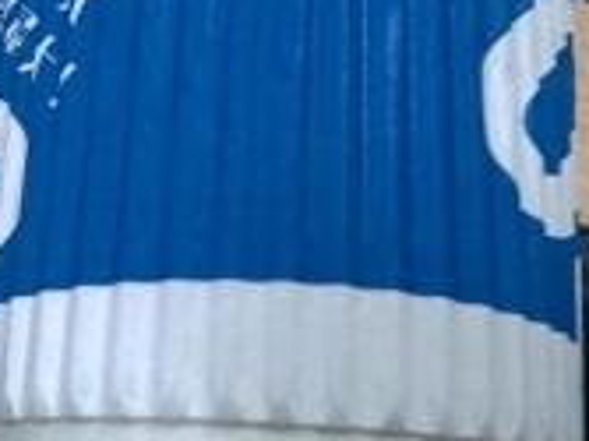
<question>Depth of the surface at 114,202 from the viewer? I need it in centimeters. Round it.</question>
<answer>6 cm.</answer>
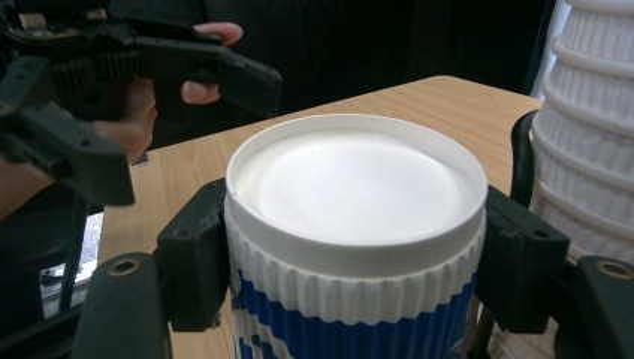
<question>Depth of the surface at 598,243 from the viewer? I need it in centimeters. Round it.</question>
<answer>10 cm.</answer>
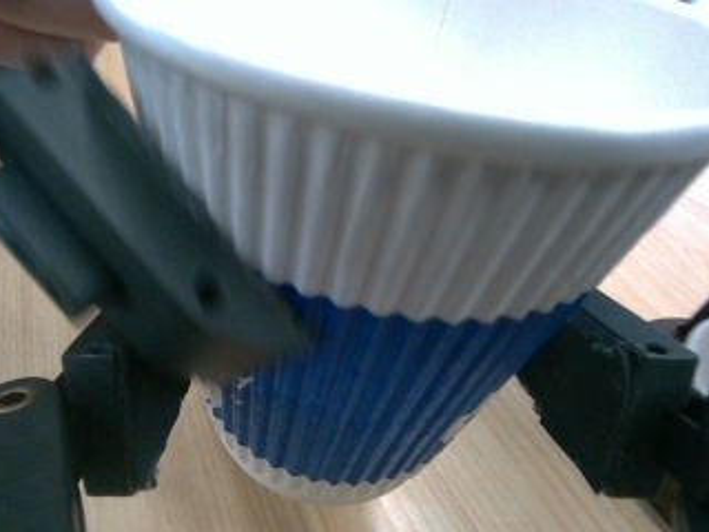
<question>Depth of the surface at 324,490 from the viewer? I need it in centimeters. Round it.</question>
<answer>8 cm.</answer>
